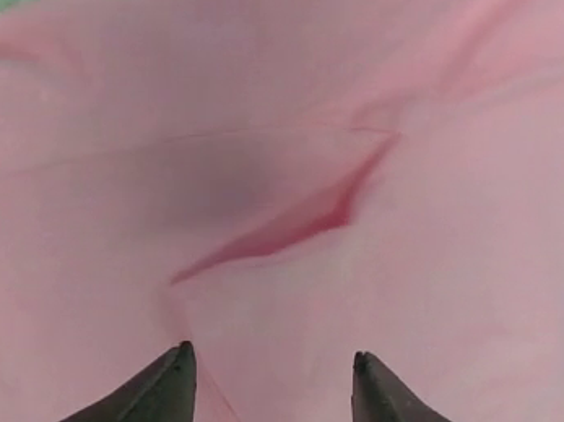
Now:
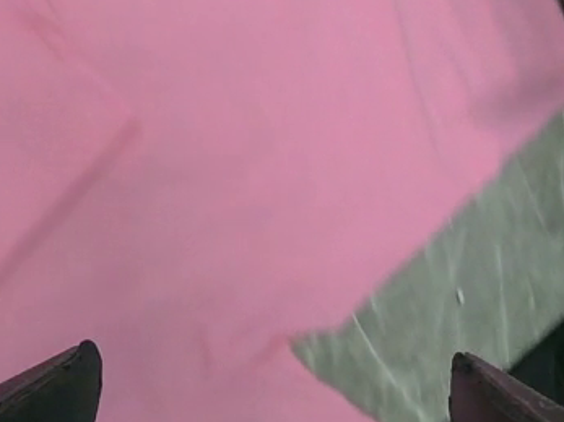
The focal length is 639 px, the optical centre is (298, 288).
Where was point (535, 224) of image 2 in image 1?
out of view
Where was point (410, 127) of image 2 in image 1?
out of view
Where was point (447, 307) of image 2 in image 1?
out of view
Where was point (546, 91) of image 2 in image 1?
out of view
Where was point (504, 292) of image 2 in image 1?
out of view
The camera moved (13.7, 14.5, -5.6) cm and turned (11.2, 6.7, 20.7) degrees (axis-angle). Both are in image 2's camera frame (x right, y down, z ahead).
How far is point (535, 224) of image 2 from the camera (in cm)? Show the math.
In image 1: out of view, so can't triangulate
Estimated depth ~ 52.3 cm
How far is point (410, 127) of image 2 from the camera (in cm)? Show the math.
In image 1: out of view, so can't triangulate
Estimated depth ~ 44.8 cm
